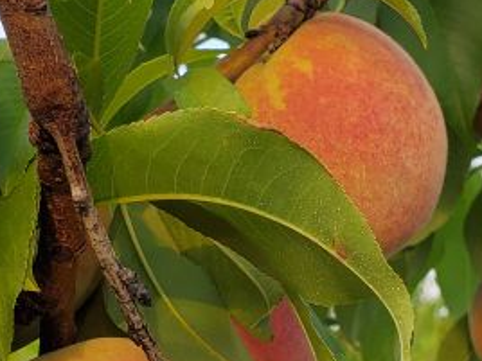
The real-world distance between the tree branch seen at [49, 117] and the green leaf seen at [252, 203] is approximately 5 centimeters.
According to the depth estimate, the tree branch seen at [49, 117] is 50 centimeters from the camera.
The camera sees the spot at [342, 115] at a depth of 58 centimeters.
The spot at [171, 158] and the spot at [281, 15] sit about 9 centimeters from each other.
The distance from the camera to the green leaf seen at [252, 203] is 51 centimeters.
